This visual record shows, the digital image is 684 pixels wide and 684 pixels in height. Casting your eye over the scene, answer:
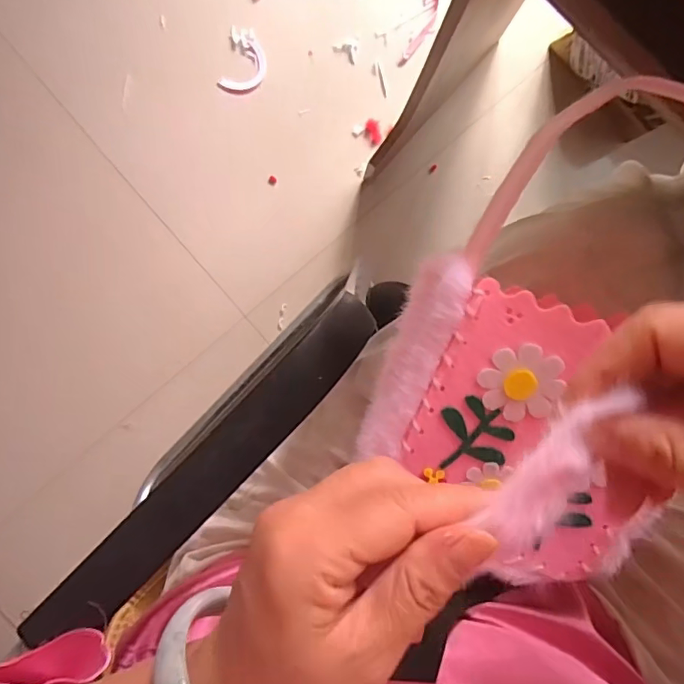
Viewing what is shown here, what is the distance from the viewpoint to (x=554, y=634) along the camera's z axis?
297mm

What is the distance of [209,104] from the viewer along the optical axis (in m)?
0.827

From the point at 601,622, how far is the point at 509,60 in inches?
32.42

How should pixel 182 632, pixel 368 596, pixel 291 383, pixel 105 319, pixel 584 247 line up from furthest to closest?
pixel 105 319 → pixel 291 383 → pixel 584 247 → pixel 182 632 → pixel 368 596

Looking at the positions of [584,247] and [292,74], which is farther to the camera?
[292,74]

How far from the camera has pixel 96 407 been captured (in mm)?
1208

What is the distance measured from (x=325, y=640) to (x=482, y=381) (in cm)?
14.0

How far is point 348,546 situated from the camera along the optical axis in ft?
0.523

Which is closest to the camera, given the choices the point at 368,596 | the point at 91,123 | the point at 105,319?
the point at 368,596

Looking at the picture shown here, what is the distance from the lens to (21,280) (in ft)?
3.589

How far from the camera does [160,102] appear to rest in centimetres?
82.2

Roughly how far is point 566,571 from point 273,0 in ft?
2.944

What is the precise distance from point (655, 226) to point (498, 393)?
12.1 centimetres

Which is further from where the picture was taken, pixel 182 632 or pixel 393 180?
pixel 393 180

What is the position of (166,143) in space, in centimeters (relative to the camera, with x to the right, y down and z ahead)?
(-28.8, -32.6, 82.8)

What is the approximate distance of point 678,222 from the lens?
26.5 cm

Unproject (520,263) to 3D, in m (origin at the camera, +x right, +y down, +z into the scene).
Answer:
(0.097, -0.043, 0.274)

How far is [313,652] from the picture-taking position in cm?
15.6

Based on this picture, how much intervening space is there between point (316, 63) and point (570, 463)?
0.840m

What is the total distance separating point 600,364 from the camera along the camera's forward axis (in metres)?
0.165

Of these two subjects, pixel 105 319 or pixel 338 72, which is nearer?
pixel 338 72

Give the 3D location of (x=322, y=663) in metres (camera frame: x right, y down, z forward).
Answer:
(-0.006, 0.100, 0.156)

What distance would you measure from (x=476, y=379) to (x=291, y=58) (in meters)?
0.768
